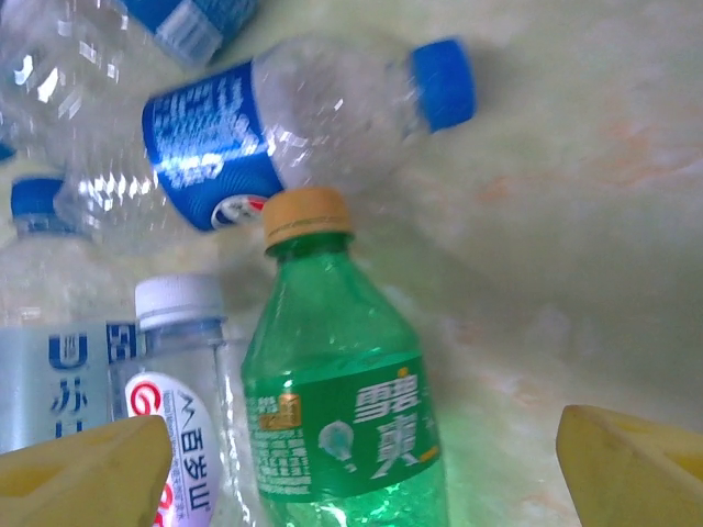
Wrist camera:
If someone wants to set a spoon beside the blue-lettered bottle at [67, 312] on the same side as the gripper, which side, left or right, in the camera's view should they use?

Right.

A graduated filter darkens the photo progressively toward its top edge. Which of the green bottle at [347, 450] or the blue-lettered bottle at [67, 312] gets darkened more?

The blue-lettered bottle.

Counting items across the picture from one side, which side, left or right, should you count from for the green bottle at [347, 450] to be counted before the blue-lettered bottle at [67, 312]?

Right.

